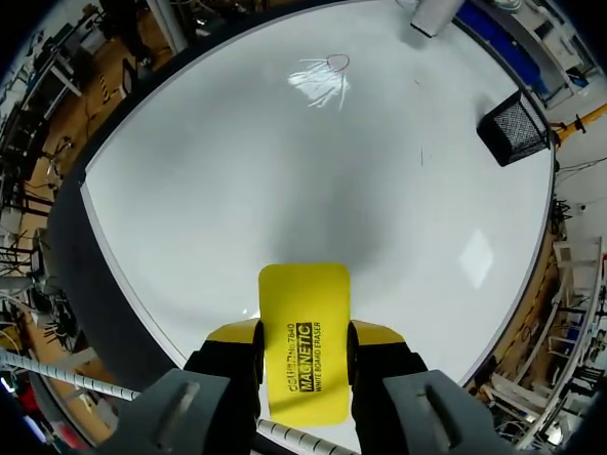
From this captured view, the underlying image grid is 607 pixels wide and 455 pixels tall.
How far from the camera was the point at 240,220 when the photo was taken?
18.9cm

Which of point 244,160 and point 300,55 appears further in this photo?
point 300,55

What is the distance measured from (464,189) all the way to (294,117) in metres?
0.212

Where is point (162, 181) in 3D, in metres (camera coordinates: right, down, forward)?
(-0.149, -0.048, 0.190)

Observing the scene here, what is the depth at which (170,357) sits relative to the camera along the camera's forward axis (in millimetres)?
168

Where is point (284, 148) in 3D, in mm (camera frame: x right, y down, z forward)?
(-18, -76, 198)

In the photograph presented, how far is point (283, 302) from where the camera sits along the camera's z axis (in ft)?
0.339

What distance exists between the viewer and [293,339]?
0.098 metres

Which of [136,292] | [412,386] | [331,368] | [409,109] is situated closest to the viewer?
[412,386]

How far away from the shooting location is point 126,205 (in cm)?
18.6

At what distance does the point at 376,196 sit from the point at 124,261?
0.278 metres

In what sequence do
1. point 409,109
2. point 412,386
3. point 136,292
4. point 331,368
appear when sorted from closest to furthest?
point 412,386
point 331,368
point 136,292
point 409,109

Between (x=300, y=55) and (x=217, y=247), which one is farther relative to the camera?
(x=300, y=55)

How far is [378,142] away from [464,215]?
0.429 ft

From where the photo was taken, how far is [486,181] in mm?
206

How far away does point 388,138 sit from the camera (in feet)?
0.671

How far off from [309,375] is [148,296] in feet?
0.607

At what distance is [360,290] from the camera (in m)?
0.185

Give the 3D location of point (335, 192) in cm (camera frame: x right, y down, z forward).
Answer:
(2.9, -3.2, 19.5)

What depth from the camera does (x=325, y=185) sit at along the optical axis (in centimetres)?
19.5

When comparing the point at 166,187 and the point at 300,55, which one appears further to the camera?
the point at 300,55

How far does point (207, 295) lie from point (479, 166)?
1.161 feet
